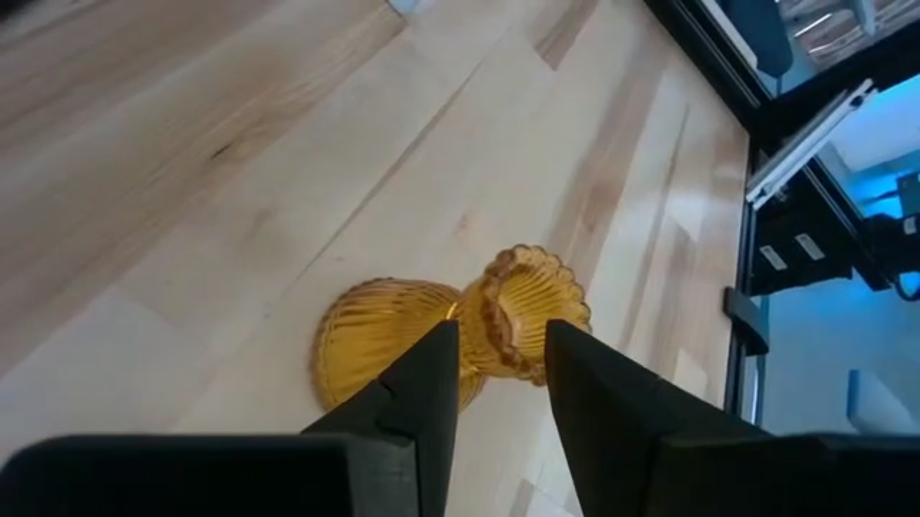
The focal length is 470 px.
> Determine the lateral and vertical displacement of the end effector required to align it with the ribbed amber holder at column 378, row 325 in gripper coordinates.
Go 4.5 cm to the left and 3.3 cm down.
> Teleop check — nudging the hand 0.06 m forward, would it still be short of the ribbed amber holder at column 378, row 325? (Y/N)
Y
